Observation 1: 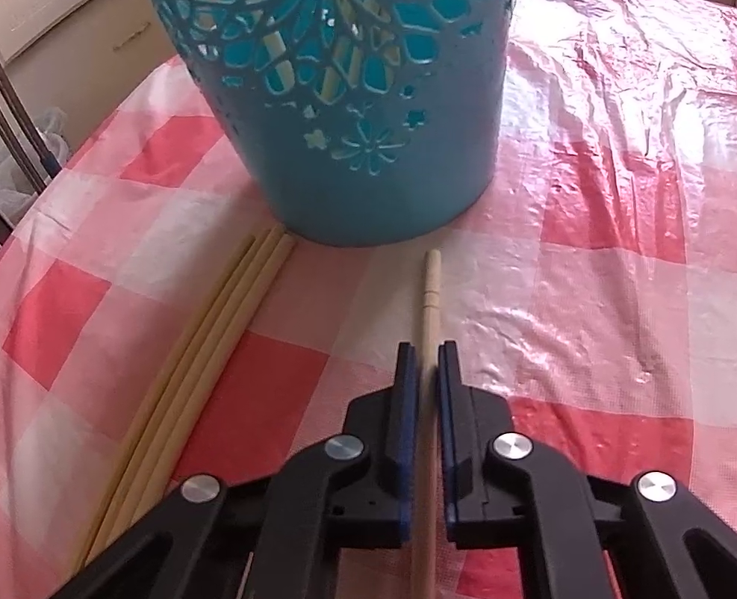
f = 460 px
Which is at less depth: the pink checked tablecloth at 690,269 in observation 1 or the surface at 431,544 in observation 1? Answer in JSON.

{"estimate": "surface at 431,544 in observation 1"}

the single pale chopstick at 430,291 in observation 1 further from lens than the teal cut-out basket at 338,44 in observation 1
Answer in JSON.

{"estimate": true}

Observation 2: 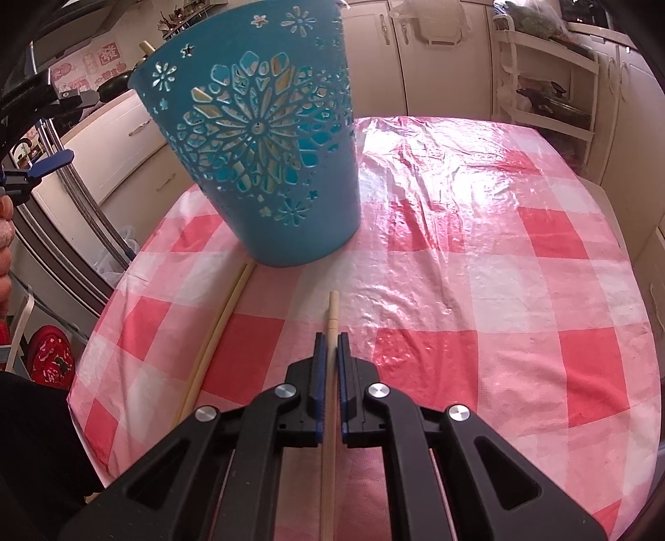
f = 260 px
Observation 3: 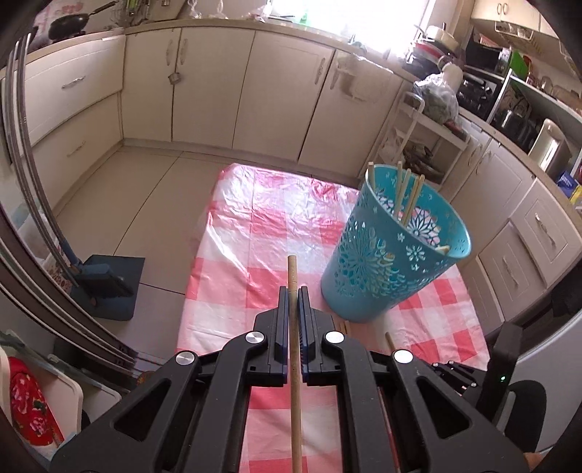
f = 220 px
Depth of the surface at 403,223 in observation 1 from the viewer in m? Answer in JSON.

{"estimate_m": 0.153}

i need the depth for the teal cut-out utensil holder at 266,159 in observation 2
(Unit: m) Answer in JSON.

{"estimate_m": 0.112}

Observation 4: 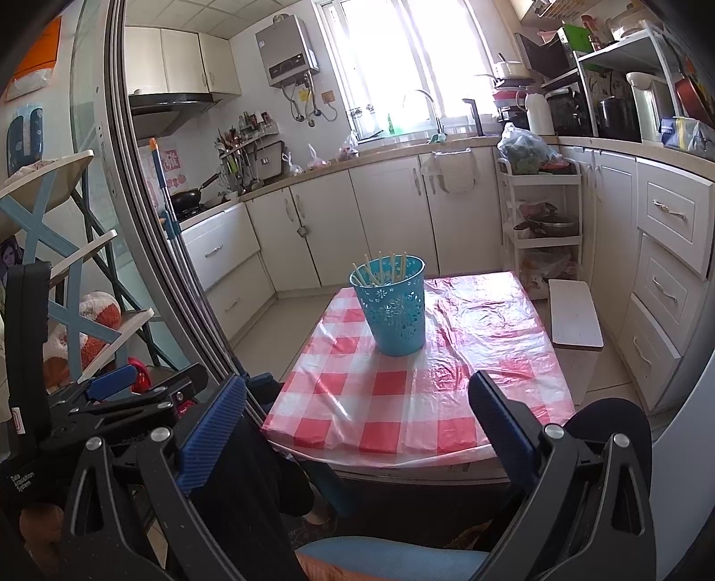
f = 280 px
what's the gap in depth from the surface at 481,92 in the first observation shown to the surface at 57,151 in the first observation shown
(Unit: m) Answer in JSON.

{"estimate_m": 0.524}

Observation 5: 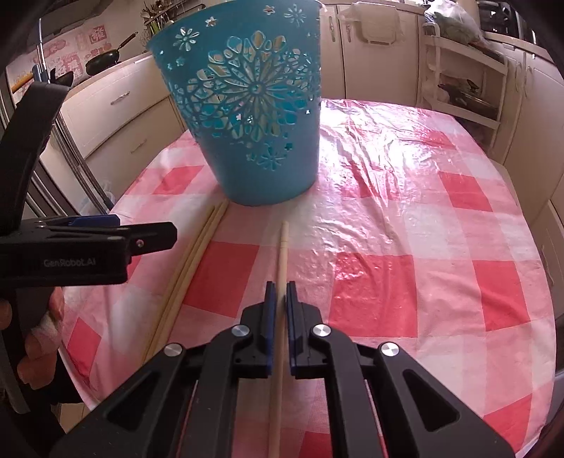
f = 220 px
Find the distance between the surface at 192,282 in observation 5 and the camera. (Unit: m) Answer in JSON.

{"estimate_m": 0.146}

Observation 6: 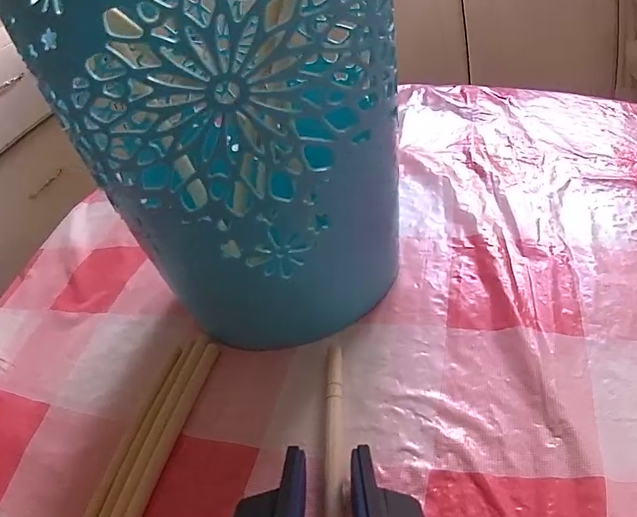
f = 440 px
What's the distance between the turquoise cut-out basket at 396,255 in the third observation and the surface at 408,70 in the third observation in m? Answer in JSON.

{"estimate_m": 1.580}

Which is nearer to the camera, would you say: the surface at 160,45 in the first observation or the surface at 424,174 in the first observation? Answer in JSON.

{"estimate": "surface at 424,174 in the first observation"}

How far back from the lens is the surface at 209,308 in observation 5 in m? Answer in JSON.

{"estimate_m": 0.132}

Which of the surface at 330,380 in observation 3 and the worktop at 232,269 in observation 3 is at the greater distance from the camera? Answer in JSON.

{"estimate": "worktop at 232,269 in observation 3"}

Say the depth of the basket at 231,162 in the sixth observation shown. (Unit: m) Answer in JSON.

{"estimate_m": 0.115}

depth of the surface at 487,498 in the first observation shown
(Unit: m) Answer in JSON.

{"estimate_m": 0.074}

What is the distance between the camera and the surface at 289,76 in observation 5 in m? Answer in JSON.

{"estimate_m": 0.105}

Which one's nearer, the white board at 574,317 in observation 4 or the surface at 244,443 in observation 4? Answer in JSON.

{"estimate": "surface at 244,443 in observation 4"}

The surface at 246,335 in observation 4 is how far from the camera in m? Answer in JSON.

{"estimate_m": 1.603}

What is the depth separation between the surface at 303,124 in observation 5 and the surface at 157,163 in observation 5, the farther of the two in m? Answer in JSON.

{"estimate_m": 0.141}

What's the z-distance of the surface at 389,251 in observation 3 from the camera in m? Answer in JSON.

{"estimate_m": 0.169}

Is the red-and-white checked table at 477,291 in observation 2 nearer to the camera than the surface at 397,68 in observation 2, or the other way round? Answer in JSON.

{"estimate": "red-and-white checked table at 477,291 in observation 2"}

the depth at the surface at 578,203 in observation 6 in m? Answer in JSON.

{"estimate_m": 0.200}

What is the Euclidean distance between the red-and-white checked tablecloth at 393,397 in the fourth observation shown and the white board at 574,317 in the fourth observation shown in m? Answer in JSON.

{"estimate_m": 0.648}

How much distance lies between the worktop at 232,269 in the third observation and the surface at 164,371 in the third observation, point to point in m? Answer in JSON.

{"estimate_m": 0.216}

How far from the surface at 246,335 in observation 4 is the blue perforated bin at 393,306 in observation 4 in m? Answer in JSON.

{"estimate_m": 1.391}

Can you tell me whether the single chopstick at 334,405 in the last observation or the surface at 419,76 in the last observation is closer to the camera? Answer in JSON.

{"estimate": "single chopstick at 334,405 in the last observation"}

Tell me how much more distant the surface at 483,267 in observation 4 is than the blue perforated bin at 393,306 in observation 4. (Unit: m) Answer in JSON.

{"estimate_m": 0.938}

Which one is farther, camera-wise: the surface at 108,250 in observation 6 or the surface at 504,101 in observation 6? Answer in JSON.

{"estimate": "surface at 504,101 in observation 6"}

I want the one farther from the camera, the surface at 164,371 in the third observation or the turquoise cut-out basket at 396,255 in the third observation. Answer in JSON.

{"estimate": "turquoise cut-out basket at 396,255 in the third observation"}

